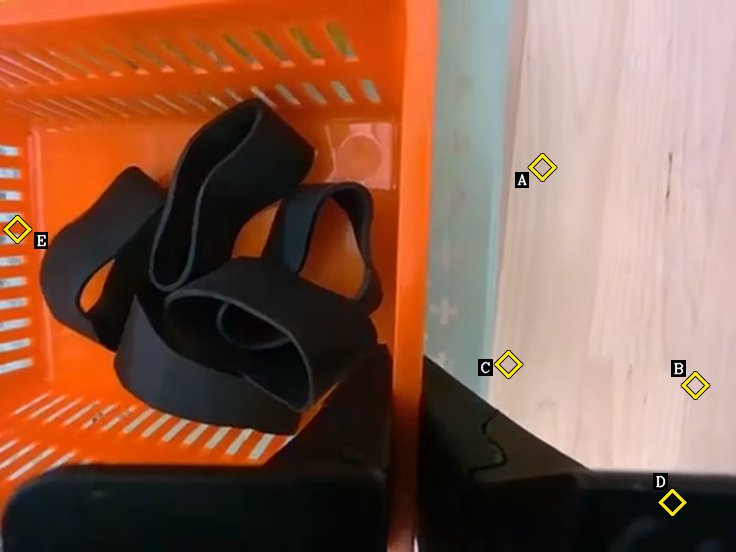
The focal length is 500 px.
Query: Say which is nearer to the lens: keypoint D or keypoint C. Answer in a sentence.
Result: The closer one is keypoint D.
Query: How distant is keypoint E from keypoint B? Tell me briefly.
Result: About 333 millimetres, straight-line.
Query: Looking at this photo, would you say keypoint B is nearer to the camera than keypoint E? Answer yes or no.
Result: No
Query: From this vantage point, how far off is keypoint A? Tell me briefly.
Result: Around 275 millimetres.
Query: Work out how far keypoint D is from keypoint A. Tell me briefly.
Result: Just about 260 millimetres.
